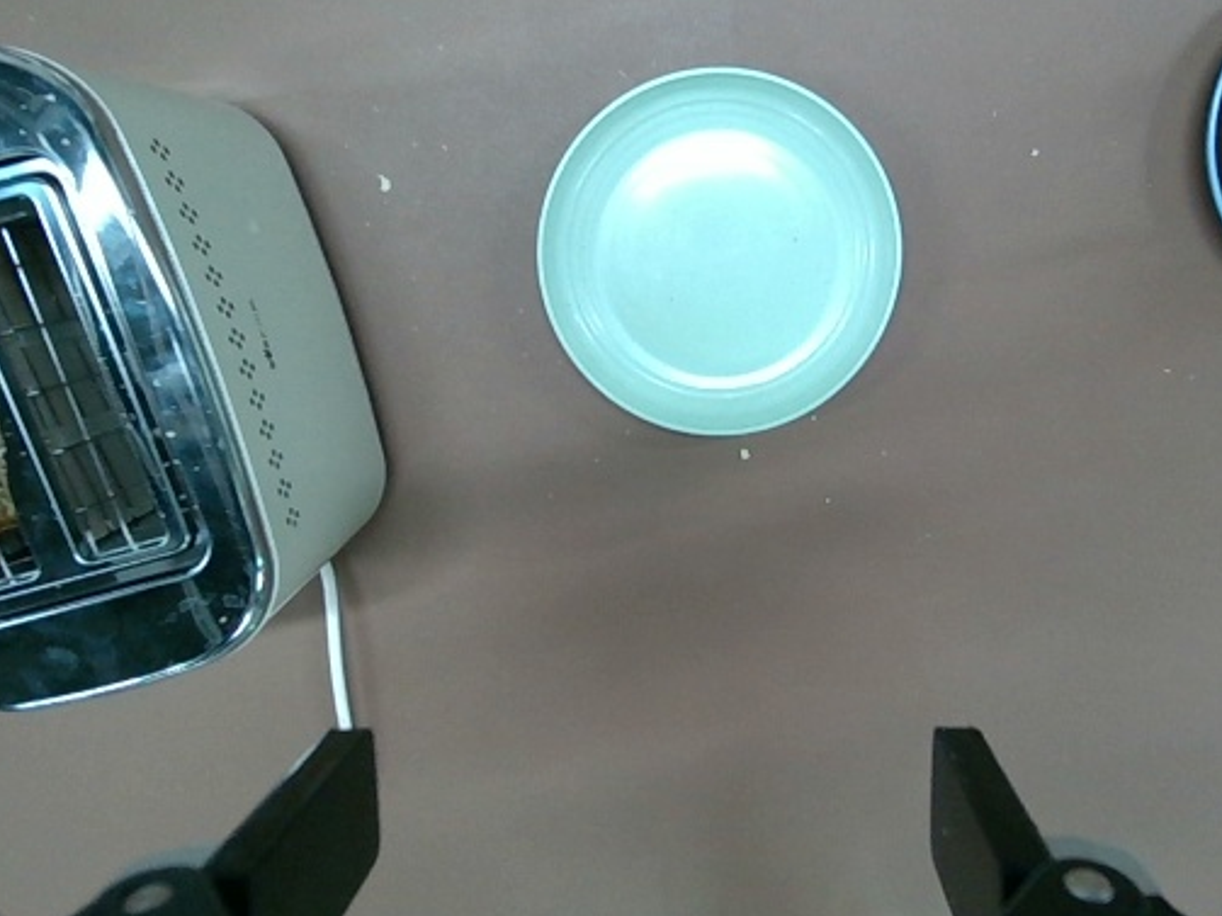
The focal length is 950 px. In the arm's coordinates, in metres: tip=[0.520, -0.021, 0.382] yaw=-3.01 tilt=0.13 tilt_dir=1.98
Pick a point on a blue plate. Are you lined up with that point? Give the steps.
Blue plate: at (717, 236)
Going straight down, the gripper lands at: (674, 361)
Gap right in the image ≈ 0.026 m
Gap up in the image ≈ 0.069 m
Image right, in the arm's axes = (cos(yaw), sin(yaw)) = (cos(-3.01), sin(-3.01)) = (-0.991, -0.131)
Image up, in the arm's axes = (-sin(yaw), cos(yaw)) = (0.131, -0.991)
Move = gap right × image right + gap up × image up = 0.026 × (-0.991, -0.131) + 0.069 × (0.131, -0.991) = (-0.017, -0.072) m
Goal = tip + move = (0.520, -0.021) + (-0.017, -0.072) = (0.503, -0.093) m
Length of the move = √((-0.017)² + (-0.072)²) = 0.074 m
Lined up (within 0.02 m)? 0.074 ≥ 0.02, so no
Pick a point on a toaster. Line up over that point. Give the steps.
Toaster: at (134, 295)
Going straight down, the gripper lands at: (674, 361)
Gap right in the image ≈ -0.198 m
Gap up in the image ≈ 0.062 m
Image right, in the arm's axes = (cos(yaw), sin(yaw)) = (cos(-3.01), sin(-3.01)) = (-0.991, -0.131)
Image up, in the arm's axes = (-sin(yaw), cos(yaw)) = (0.131, -0.991)
Move = gap right × image right + gap up × image up = -0.198 × (-0.991, -0.131) + 0.062 × (0.131, -0.991) = (0.204, -0.036) m
Goal = tip + move = (0.520, -0.021) + (0.204, -0.036) = (0.724, -0.057) m
Length of the move = √(0.204² + (-0.036)²) = 0.207 m
Lined up to begin with (within 0.02 m)? 0.207 ≥ 0.02, so no
